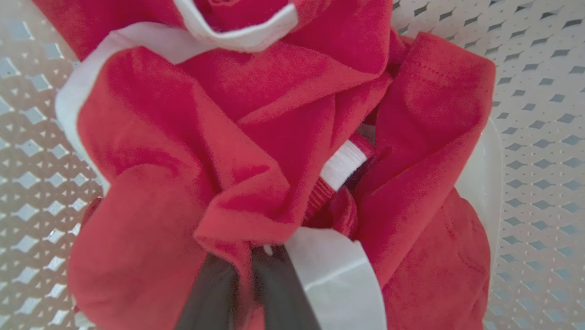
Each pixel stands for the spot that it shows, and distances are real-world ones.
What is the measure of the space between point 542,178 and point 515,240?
0.126 ft

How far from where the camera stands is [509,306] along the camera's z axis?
0.582ft

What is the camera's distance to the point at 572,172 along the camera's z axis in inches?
6.11

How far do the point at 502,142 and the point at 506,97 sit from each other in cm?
2.8

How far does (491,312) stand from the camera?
0.186m

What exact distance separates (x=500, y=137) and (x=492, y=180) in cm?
2.7

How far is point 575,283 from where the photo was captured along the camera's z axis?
15.1 centimetres

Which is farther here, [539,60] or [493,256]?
[493,256]

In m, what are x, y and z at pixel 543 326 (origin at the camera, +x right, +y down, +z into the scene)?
(0.127, 0.082, 0.160)

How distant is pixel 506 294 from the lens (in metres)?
0.180

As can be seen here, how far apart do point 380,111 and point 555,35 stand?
0.249 ft

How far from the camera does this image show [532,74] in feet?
0.506

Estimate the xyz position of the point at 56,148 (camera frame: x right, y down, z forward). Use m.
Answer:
(-0.105, -0.007, 0.119)

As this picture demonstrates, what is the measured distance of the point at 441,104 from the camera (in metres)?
0.154

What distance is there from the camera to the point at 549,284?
0.530ft
